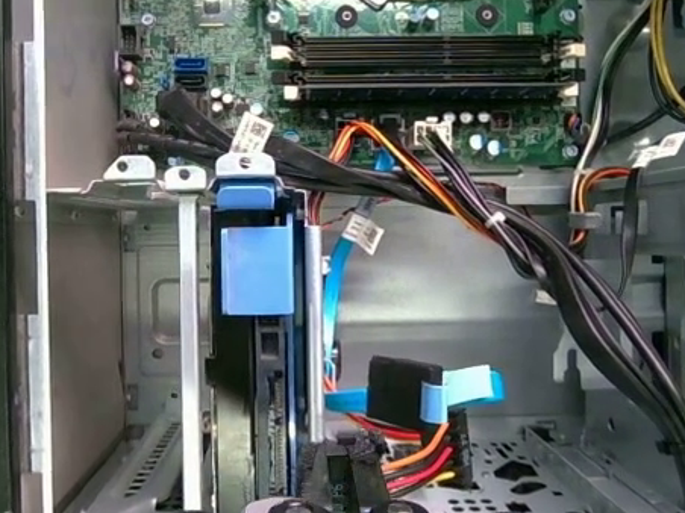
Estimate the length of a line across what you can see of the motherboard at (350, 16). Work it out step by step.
True size ~ 24.4 cm
Opposite edges: (121, 16), (579, 16)
Size in pixels = 579 - 121 = 458 px
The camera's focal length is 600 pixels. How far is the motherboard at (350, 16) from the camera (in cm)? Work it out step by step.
Depth = focal length * true size / size in pixels = 600 * 24.4 / 458 = 32.0 cm
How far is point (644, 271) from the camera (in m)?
0.325
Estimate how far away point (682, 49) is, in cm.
33.1
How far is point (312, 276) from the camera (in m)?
0.190
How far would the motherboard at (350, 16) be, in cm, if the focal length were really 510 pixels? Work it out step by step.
Depth = focal length * true size / size in pixels = 510 * 24.4 / 458 = 27.2 cm
